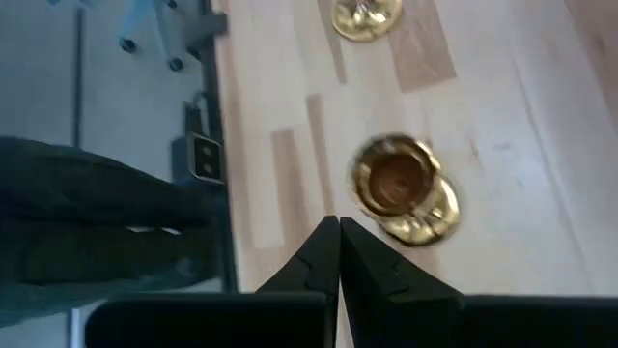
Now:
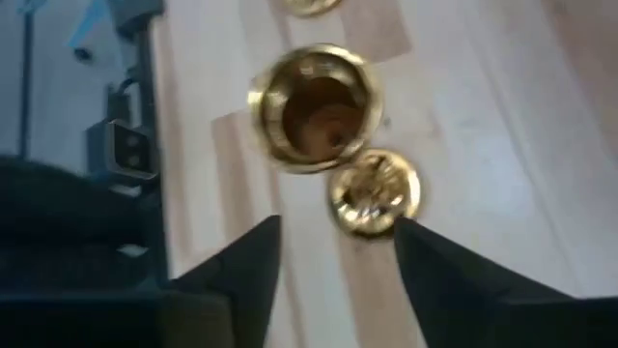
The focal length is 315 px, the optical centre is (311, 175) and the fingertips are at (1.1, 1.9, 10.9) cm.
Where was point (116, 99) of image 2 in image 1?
[191, 113]
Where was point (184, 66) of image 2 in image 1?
[246, 83]
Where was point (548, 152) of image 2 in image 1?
[576, 172]
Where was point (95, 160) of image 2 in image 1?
[178, 170]
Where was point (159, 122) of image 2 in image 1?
[224, 131]
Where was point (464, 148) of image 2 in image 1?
[499, 168]
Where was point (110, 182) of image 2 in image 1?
[191, 187]
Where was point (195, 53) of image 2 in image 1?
[256, 72]
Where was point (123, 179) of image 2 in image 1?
[200, 184]
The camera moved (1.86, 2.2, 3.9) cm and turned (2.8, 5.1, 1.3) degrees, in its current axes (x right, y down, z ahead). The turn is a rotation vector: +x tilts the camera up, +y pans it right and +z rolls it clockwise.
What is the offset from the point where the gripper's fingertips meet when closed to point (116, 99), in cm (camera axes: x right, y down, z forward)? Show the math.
Same point in image 1: (191, 113)
Lens distortion: small
With the camera's turn undone = (191, 113) rotated by (-2.8, -5.1, -1.3) degrees = (158, 130)
Disparity in x = 158 - 116 = 42 px
Pixels from centre = 158 - 311 = -153 px
Depth = (focal length * move right - pixels from centre * move ahead) / disparity = (315 * 1.86 - (-153) * 3.9) / 42 = (585.9 - (-596.7)) / 42 = 1182.6 / 42 = 28.2 cm
Right of the camera ≈ -17.7 cm
Down from the camera ≈ -6.9 cm
Offset = (right, down, depth) - fingertips = (-17.7, -6.9, 28.2) - (1.1, 1.9, 10.9) = (-18.8, -8.8, 17.3) cm
Between the fingers? no
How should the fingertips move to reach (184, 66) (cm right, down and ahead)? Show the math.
Same point in image 1: (246, 83)
Lens distortion: small
With the camera's turn undone = (246, 83) rotated by (-2.8, -5.1, -1.3) degrees = (215, 99)
Disparity in y = 99 - 66 = 33 px
Pixels from centre = 99 - 175 = -76 px
Depth = (focal length * move down - pixels from centre * move ahead) / disparity = (315 * 2.2 - (-76) * 3.9) / 33 = (693 - (-296.4)) / 33 = 989.4 / 33 = 30.0 cm
Right of the camera = (x - centre x) * depth / focal length = (184 - 311) * 30.0 / 315 = -12.1 cm
Down from the camera = (y - centre y) * depth / focal length = (66 - 175) * 30.0 / 315 = -10.4 cm
Offset = (right, down, depth) - fingertips = (-12.1, -10.4, 30.0) - (1.1, 1.9, 10.9) = (-13.2, -12.3, 19.1) cm
Between the fingers? no
